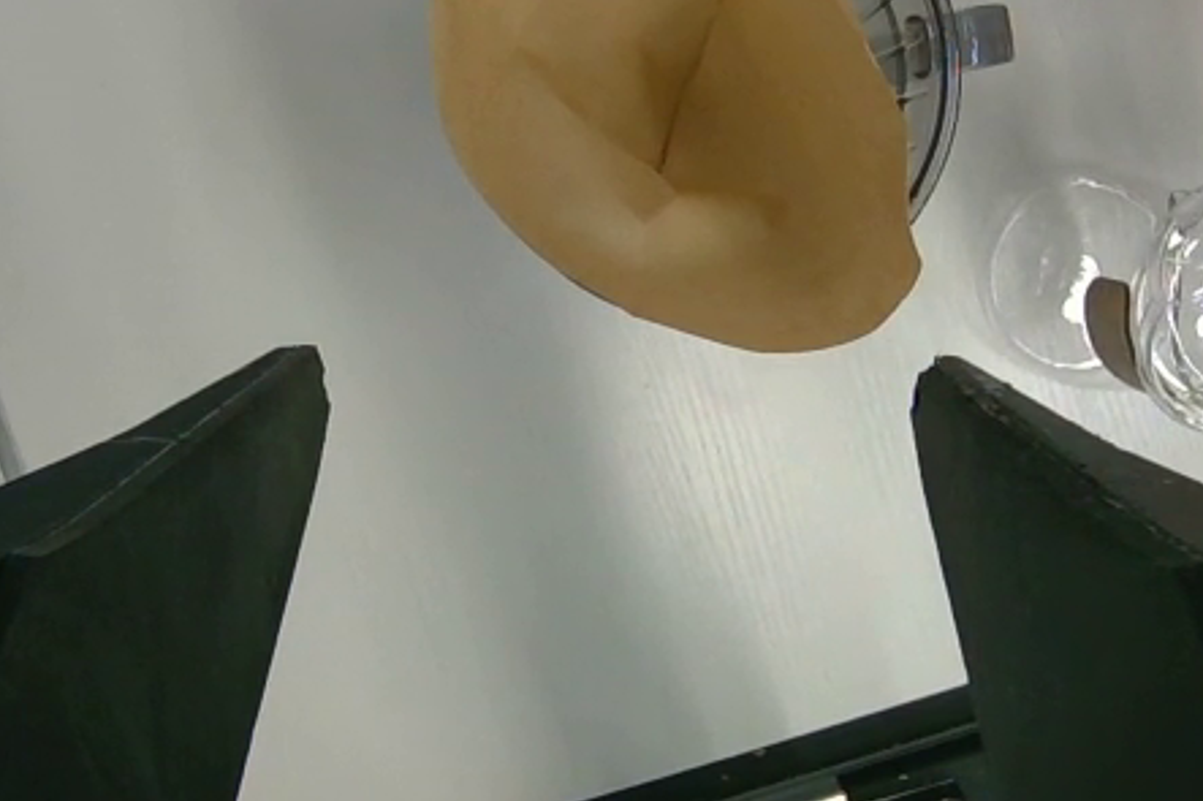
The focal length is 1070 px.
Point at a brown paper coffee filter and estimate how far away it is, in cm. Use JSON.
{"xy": [674, 112], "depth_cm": 27.7}
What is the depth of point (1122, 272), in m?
0.44
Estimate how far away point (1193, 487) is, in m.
0.10
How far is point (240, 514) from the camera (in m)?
0.12
